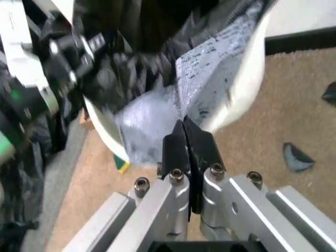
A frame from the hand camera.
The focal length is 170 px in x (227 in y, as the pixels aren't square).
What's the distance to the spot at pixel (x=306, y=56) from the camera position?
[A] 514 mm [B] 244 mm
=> A
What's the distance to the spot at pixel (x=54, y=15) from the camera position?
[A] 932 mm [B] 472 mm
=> A
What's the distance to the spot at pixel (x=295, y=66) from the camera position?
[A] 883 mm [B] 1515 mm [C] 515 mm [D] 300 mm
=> C
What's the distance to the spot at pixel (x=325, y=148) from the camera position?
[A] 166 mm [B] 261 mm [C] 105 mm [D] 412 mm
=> D
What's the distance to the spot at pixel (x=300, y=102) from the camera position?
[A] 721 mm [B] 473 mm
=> B
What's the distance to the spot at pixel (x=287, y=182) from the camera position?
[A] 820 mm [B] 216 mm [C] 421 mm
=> C
